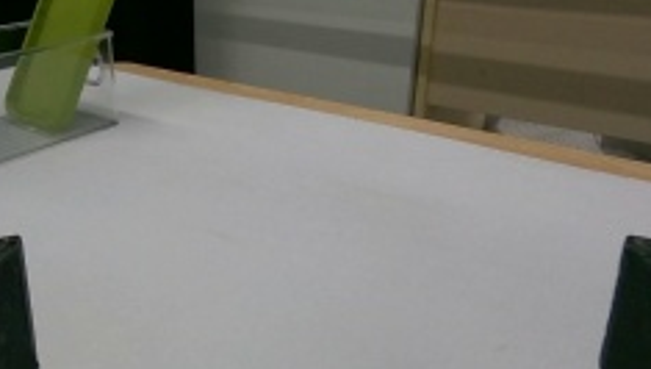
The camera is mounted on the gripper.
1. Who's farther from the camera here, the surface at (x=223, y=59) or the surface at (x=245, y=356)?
The surface at (x=223, y=59) is more distant.
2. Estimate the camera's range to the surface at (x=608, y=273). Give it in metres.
Its depth is about 0.30 m.
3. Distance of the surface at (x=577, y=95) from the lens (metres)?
1.44 m from the camera.
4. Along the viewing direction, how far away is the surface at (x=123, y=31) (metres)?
Depth: 1.57 m.
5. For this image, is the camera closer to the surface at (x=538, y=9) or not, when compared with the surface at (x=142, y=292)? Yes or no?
no
